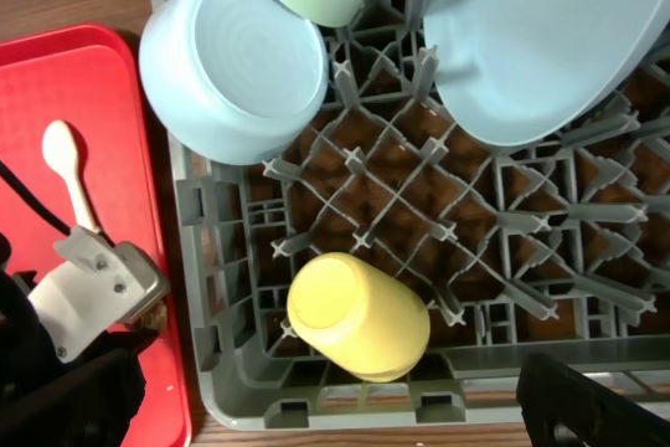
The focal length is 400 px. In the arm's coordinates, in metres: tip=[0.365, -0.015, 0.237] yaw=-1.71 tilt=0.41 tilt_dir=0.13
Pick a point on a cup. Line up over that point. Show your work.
Cup: at (357, 314)
Where the gripper would land: (356, 274)
Offset right in the image ≈ 0.002 m
Offset up in the image ≈ -0.021 m
Image right, in the arm's axes = (cos(yaw), sin(yaw)) = (cos(-1.71), sin(-1.71)) = (-0.139, -0.990)
Image up, in the arm's axes = (-sin(yaw), cos(yaw)) = (0.990, -0.139)
Move = offset right * image right + offset up * image up = 0.002 * (-0.139, -0.990) + (-0.021) * (0.990, -0.139) = (-0.021, 0.001) m
Goal = tip + move = (0.365, -0.015) + (-0.021, 0.001) = (0.344, -0.014) m
Distance to move = sqrt((-0.021)^2 + 0.001^2) = 0.021 m
Lined up to begin with (within 0.02 m)? 0.021 >= 0.02, so no
